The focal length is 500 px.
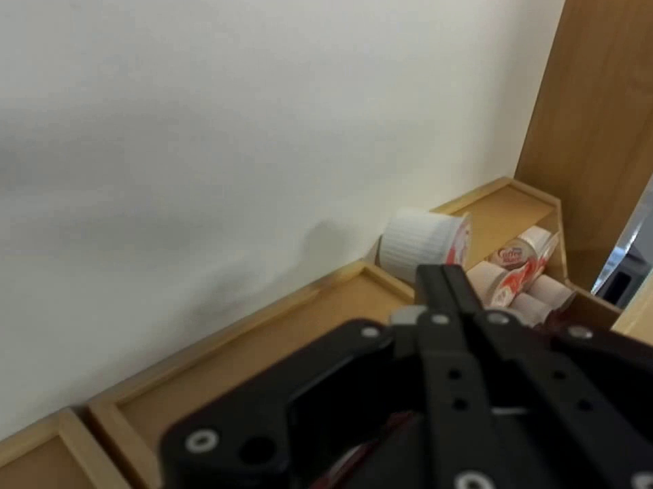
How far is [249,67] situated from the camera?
17.3 centimetres

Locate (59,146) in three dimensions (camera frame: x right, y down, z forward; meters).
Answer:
(-0.074, -0.027, 0.141)

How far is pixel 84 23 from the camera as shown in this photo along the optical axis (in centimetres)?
13.1

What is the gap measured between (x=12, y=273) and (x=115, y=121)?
2.11 inches

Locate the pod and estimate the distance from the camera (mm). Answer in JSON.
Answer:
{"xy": [418, 242], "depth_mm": 283}

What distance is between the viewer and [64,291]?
0.164 meters

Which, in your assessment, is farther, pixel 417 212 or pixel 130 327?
pixel 417 212

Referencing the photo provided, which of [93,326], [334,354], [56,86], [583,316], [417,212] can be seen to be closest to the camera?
[334,354]

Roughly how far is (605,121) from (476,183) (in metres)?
0.095

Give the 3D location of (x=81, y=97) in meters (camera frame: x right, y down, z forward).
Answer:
(-0.067, -0.040, 0.139)

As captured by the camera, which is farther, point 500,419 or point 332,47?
point 332,47

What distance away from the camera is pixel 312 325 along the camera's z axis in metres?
0.246

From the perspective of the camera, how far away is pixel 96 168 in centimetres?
15.2

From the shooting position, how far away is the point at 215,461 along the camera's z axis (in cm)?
8.2

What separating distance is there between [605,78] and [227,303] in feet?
0.941

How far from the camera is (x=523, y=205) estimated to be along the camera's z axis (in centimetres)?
36.6

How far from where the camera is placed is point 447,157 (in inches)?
12.29

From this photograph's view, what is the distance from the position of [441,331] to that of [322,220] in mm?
135
